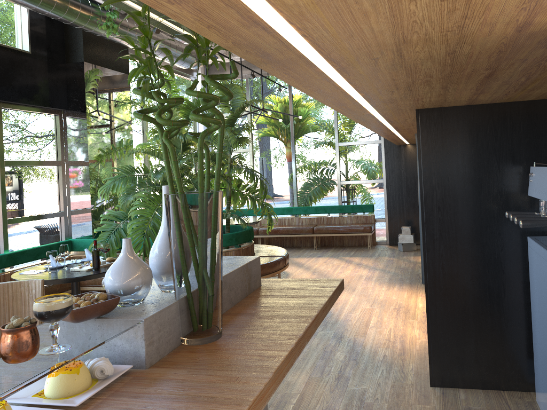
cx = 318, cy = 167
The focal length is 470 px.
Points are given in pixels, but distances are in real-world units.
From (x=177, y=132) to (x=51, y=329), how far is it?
0.86 m

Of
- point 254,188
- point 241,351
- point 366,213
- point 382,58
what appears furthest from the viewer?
point 366,213

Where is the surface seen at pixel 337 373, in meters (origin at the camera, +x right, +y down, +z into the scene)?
(0.15, 1.64, 3.75)

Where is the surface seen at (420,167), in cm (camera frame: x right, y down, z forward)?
(74, 0, 345)

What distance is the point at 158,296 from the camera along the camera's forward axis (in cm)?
171

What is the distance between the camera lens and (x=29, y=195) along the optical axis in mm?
6059

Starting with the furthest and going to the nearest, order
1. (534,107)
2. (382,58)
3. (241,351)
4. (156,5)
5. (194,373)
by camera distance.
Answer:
(534,107), (382,58), (241,351), (194,373), (156,5)

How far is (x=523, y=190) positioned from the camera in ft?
10.8

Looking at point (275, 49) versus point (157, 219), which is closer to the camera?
point (275, 49)

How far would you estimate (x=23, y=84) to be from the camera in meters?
5.88

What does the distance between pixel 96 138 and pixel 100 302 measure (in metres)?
5.86

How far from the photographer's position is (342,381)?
3614 millimetres

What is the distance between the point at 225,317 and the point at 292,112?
336 inches

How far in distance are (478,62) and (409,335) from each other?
329cm

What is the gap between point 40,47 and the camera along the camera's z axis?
6.17 meters

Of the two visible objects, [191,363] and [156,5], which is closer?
[156,5]

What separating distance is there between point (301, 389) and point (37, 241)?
14.6 feet

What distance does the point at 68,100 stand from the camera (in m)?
6.58

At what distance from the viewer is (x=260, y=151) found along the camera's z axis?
10440mm

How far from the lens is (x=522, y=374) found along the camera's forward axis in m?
3.31

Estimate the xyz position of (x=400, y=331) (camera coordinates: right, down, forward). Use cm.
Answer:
(80, 161, 464)

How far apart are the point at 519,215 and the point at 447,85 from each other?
3.34 ft

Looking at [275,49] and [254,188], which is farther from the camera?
[254,188]
